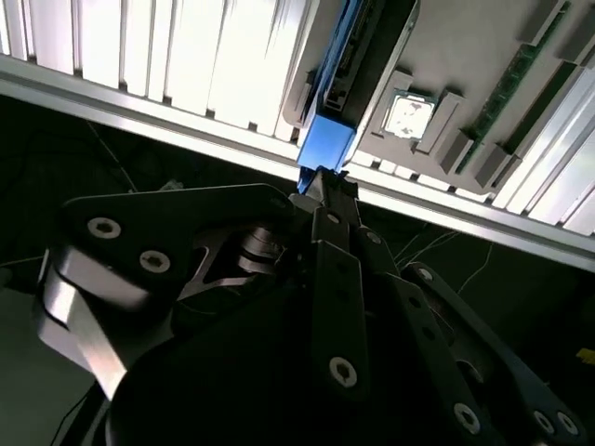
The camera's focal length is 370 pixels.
Next, the distance between the spot at pixel (97, 100) and the spot at pixel (463, 83). [millimeters] Use a full sentence.
Answer: Taking depth into account, the spot at pixel (97, 100) and the spot at pixel (463, 83) are 317 mm apart.
From the spot at pixel (122, 171), how far is the spot at pixel (403, 137)? [millimeters] Use a full sentence.
Answer: The spot at pixel (122, 171) and the spot at pixel (403, 137) sit about 1178 mm from each other.
Which is more close to camera, the spot at pixel (122, 171) or the spot at pixel (403, 137)? Use a full sentence.
Answer: Looking at the spot at pixel (122, 171) and the spot at pixel (403, 137), what sits nearer the lens is the spot at pixel (403, 137).
Please tell me the depth of the spot at pixel (141, 73) as seen from the camera. [millimeters] Use a full sentence.
Answer: From the viewpoint of this photo, the spot at pixel (141, 73) is 313 mm away.
Quick one: the spot at pixel (314, 106) or the spot at pixel (97, 100), which is farther out from the camera? Use a full sentence.
Answer: Of the spot at pixel (97, 100) and the spot at pixel (314, 106), the more distant from the viewpoint is the spot at pixel (97, 100).
